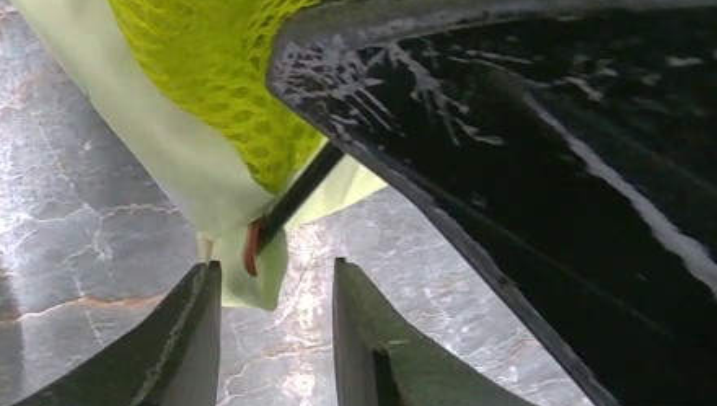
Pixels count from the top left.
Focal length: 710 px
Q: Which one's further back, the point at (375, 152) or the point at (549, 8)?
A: The farther one is the point at (375, 152).
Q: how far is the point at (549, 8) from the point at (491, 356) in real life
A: About 205 millimeters apart.
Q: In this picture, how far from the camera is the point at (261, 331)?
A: Approximately 224 millimeters.
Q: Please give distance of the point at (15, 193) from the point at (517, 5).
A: The distance is about 161 millimeters.
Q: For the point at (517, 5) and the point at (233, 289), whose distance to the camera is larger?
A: the point at (233, 289)
